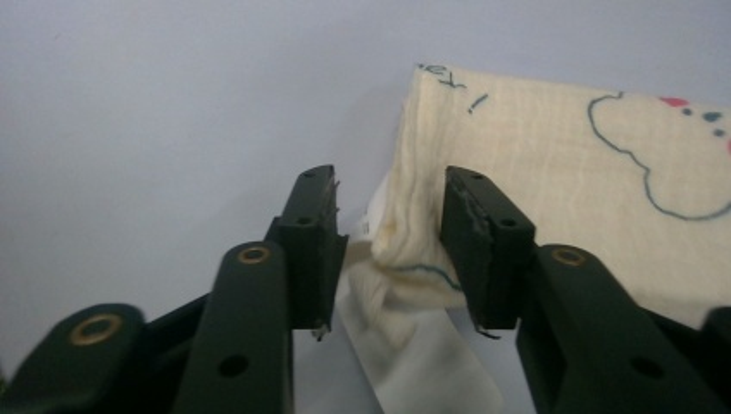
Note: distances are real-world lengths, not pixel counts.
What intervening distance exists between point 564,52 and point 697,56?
49 millimetres

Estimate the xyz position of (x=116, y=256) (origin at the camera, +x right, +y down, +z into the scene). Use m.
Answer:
(-0.083, 0.016, 0.124)

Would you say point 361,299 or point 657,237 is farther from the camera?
point 657,237

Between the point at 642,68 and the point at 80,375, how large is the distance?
0.184 m

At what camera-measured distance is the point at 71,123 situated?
141mm

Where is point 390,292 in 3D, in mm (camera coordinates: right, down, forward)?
(7, 23, 103)

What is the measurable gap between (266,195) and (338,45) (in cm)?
6.8

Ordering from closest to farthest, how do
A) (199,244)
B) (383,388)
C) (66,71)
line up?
(383,388), (199,244), (66,71)

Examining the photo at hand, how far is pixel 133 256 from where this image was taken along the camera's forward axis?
0.124 metres

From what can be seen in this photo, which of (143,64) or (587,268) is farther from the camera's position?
(143,64)

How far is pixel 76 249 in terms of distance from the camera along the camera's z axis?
0.125 metres

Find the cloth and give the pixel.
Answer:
(559, 173)

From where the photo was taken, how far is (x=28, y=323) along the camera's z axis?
0.118 meters

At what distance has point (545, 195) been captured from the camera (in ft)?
0.424

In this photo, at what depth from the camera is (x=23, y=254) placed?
0.410 feet

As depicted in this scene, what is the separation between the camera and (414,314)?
101mm

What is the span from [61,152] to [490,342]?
0.161 m

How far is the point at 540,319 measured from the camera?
0.231 ft
